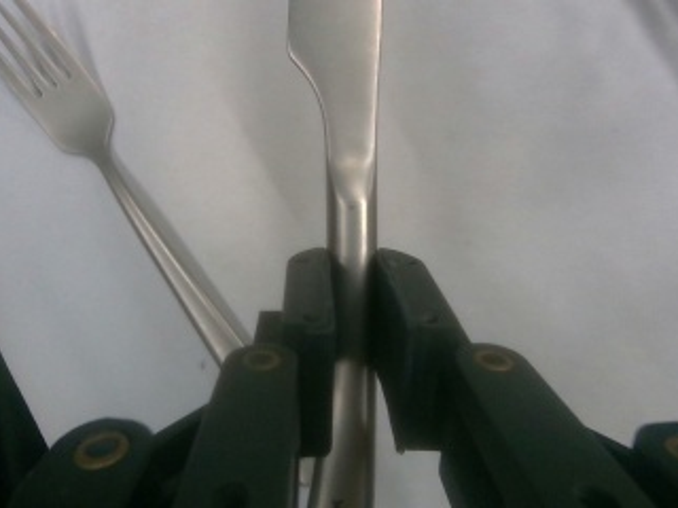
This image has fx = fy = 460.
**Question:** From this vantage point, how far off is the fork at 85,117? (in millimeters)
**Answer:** 152

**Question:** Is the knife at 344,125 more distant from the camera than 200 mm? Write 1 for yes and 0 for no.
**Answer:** 0

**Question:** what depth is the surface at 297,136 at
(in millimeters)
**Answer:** 155

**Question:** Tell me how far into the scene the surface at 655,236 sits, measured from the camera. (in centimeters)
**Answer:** 15.7

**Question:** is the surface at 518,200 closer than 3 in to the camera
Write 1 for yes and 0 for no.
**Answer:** 0

